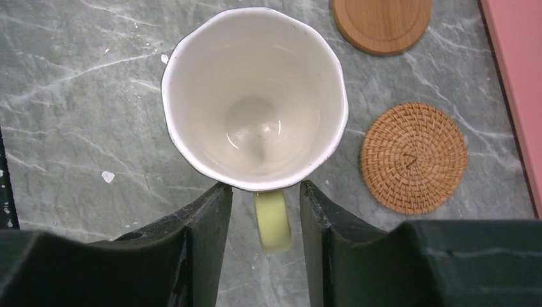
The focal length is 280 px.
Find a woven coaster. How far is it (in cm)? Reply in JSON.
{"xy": [413, 155], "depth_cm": 24.3}
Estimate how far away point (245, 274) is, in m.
0.233
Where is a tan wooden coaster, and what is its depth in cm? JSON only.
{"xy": [381, 25], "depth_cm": 24.2}
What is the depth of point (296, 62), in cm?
14.1
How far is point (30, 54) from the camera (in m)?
0.219
